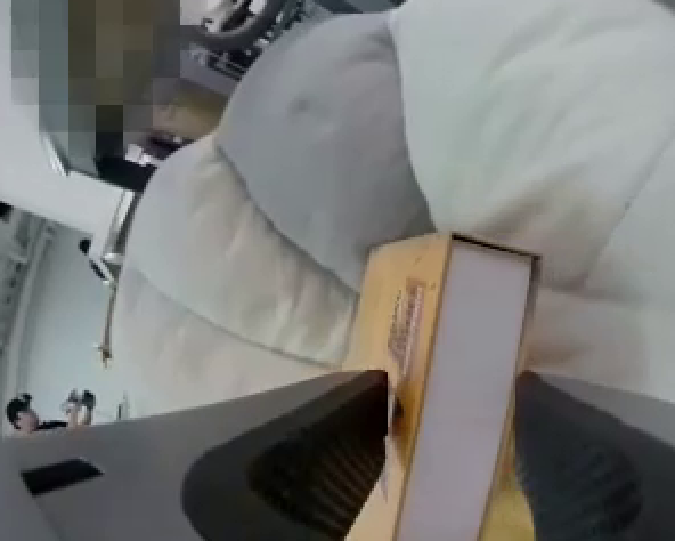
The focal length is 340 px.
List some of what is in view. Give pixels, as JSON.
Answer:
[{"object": "book", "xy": [438, 391]}]

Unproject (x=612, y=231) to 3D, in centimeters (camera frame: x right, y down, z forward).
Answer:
(10.4, -1.1, 10.3)

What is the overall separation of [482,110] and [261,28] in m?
0.55

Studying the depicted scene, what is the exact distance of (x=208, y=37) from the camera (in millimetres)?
537

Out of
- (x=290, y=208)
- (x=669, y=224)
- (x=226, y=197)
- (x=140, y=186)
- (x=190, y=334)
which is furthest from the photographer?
(x=140, y=186)

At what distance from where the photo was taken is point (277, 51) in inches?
11.63

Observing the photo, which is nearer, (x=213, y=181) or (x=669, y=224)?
(x=669, y=224)

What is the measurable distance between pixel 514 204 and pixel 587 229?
4.1 cm

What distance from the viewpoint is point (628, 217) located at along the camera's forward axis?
0.10 m

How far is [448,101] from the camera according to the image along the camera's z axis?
17.8 cm

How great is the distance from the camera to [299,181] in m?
0.31

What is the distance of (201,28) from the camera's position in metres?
0.53

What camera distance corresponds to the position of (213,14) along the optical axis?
221.2 centimetres

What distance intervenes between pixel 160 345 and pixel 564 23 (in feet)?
1.86

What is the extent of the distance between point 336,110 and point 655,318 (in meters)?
0.25

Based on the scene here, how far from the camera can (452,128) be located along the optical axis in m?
0.18

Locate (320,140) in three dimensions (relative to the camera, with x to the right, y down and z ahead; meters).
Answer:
(-0.018, -0.106, 0.276)

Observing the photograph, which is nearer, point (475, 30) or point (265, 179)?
point (475, 30)
